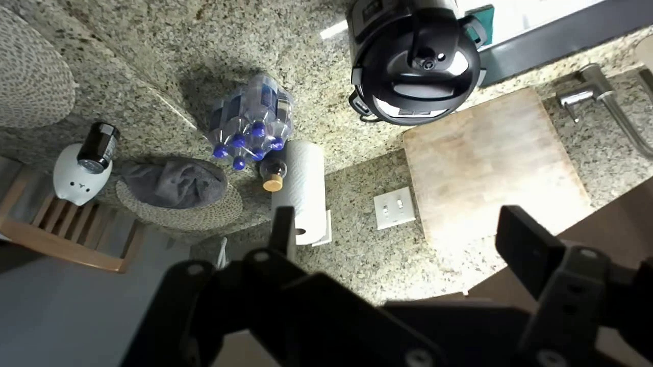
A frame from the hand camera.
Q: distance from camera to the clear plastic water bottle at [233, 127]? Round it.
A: 91 centimetres
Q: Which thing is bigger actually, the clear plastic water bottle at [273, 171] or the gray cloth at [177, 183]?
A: the gray cloth
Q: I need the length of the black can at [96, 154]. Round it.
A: 12 centimetres
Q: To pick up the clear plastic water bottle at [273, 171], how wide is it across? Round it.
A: 7 centimetres
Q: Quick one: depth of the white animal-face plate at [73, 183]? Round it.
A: 90 centimetres
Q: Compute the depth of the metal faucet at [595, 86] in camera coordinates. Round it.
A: 95 centimetres
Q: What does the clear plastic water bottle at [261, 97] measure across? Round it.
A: 8 centimetres
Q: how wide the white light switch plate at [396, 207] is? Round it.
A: 11 centimetres
